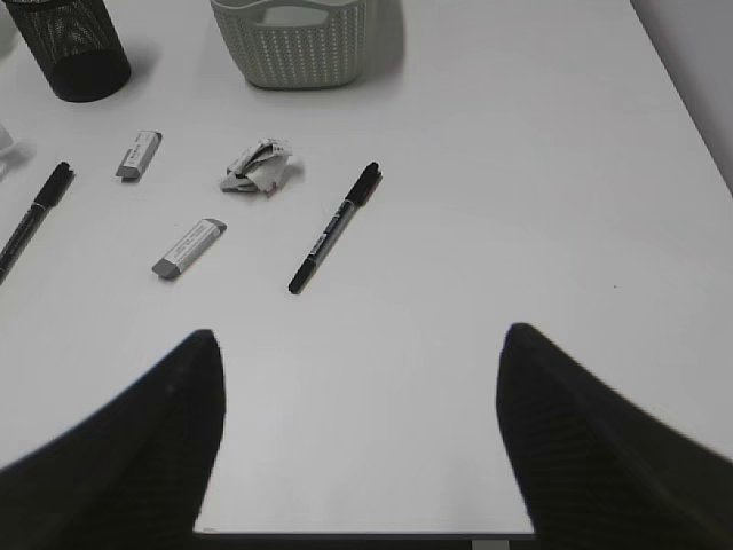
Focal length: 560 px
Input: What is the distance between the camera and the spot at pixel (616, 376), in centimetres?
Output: 35.7 cm
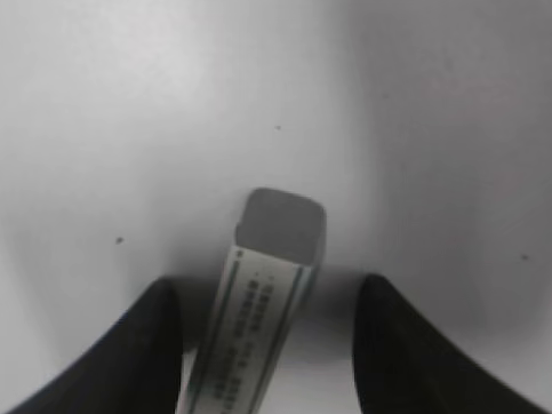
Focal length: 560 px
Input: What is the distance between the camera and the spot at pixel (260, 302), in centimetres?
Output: 10.7 cm
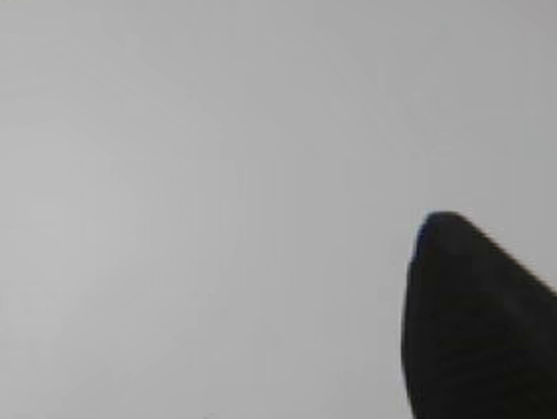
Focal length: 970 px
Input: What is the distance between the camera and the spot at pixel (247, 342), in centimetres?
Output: 34.1 cm
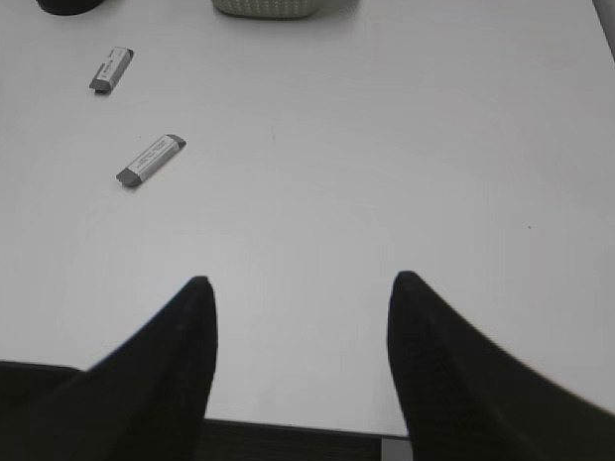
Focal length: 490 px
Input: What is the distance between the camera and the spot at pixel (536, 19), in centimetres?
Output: 50.1 cm
